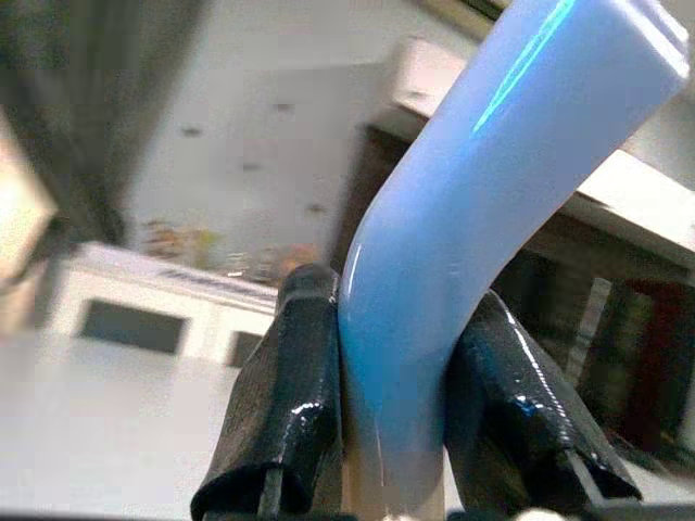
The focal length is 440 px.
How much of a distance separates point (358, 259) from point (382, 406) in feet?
0.079

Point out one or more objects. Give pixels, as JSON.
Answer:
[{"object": "pale-blue dustpan handle", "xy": [468, 217]}]

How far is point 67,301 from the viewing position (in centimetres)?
88.0

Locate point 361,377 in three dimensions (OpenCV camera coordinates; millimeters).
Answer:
(2, 19, 71)

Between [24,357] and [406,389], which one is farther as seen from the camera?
[24,357]

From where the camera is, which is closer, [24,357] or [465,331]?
[465,331]

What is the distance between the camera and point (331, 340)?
7.0cm

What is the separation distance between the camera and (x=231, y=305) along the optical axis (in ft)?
3.151

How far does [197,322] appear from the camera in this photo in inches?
36.74

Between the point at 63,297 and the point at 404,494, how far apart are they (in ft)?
3.251

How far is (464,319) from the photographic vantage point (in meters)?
0.067

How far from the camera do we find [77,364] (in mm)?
820

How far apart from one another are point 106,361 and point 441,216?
36.26 inches

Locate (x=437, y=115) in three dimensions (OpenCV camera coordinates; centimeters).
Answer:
(1.4, -2.2, 6.8)

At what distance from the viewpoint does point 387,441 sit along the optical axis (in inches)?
2.89

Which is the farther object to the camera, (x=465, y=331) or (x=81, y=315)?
(x=81, y=315)

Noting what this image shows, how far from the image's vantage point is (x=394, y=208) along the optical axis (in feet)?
0.215
